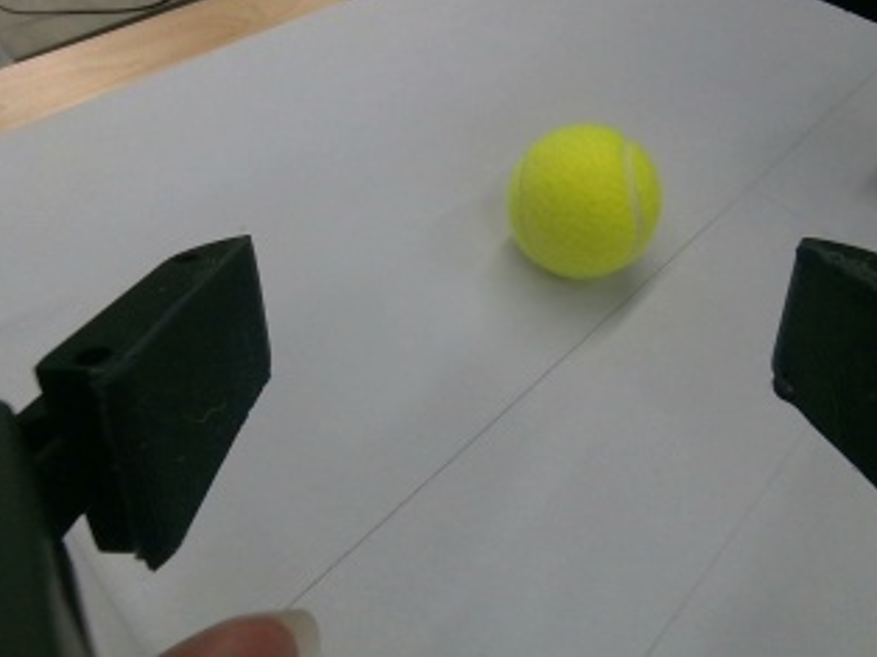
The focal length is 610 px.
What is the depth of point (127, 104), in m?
0.341
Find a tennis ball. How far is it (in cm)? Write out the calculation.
Pixel: (585, 188)
Endpoints: (585, 124), (585, 278)
Apparent size = 278 - 124 = 154 px
Physical size ~ 6.4 cm
Distance = focal length * physical size / apparent size = 610 * 6.4 / 154 = 25.4 cm
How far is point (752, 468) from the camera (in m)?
0.236
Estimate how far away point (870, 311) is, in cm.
7.8
